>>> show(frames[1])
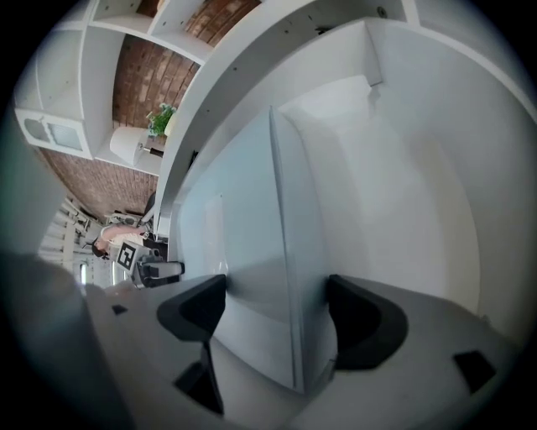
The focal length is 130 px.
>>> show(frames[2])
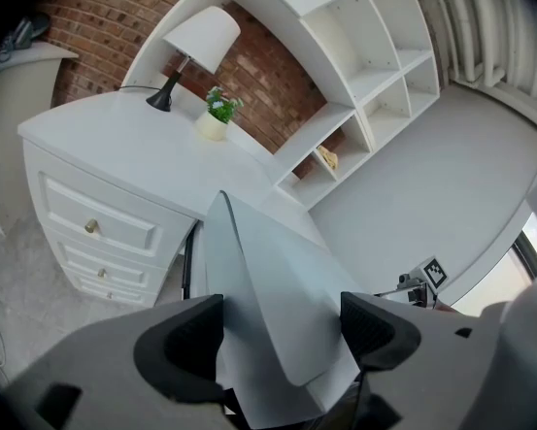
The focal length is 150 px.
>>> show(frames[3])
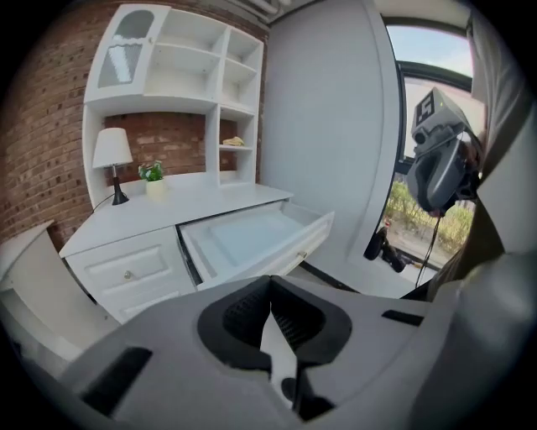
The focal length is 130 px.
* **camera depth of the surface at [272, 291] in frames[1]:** 66 millimetres
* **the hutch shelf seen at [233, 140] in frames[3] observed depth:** 747 millimetres
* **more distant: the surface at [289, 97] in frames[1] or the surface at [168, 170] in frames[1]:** The surface at [168, 170] in frames[1]
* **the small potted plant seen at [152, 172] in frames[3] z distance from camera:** 500 millimetres
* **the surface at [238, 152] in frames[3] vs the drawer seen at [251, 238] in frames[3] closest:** The drawer seen at [251, 238] in frames[3]
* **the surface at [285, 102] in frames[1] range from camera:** 104 millimetres
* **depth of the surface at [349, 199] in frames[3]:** 767 millimetres
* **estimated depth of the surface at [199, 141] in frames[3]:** 819 millimetres
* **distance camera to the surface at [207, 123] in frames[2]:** 480 millimetres
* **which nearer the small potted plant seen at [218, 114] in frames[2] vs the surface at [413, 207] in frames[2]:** The small potted plant seen at [218, 114] in frames[2]
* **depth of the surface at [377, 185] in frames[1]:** 74 millimetres
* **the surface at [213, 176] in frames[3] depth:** 772 millimetres
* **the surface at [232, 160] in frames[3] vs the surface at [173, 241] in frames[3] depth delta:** 714 millimetres
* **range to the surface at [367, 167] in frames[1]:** 80 millimetres
